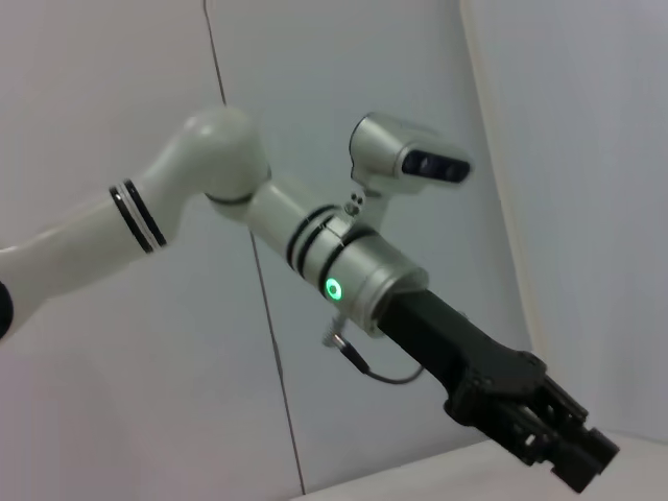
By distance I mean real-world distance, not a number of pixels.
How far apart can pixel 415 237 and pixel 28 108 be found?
0.492m

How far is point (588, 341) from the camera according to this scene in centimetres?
79.3

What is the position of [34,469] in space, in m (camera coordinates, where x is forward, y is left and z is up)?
(0.717, 0.344, -0.244)

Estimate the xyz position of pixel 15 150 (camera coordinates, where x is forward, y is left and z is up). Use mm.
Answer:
(714, 364, 113)

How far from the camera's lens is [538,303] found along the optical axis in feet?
2.819

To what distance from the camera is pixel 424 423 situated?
857 millimetres

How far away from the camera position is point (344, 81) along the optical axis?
82.0cm

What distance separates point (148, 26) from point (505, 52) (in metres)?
0.441

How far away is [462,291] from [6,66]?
622 millimetres

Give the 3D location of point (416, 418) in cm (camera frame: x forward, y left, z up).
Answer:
(85.4, -10.2, -22.4)

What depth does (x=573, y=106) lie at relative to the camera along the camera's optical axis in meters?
0.733

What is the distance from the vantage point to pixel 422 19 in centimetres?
85.1

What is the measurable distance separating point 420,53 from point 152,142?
14.51 inches

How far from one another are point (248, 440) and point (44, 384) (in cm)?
24.6

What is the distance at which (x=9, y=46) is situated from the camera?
2.342 feet

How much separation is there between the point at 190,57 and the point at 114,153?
0.483 ft

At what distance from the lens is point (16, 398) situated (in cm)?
71.3

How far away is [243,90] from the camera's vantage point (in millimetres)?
782
